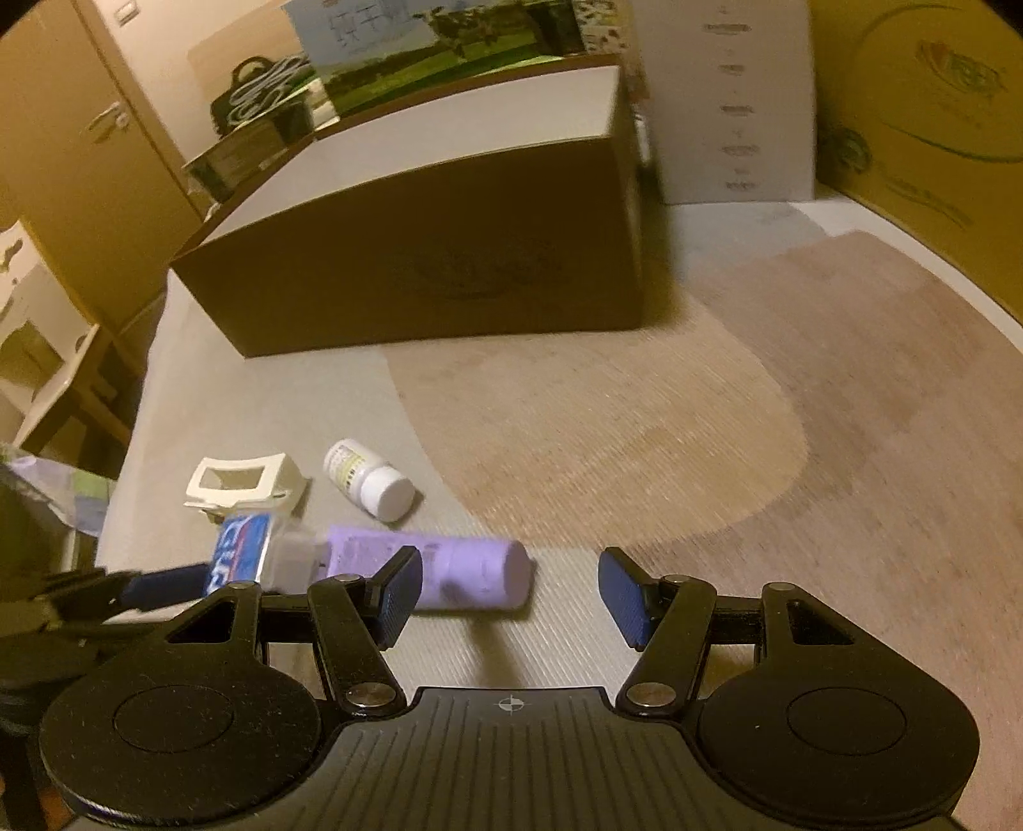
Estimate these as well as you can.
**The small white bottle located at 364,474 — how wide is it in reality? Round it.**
3 cm

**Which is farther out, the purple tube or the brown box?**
The brown box

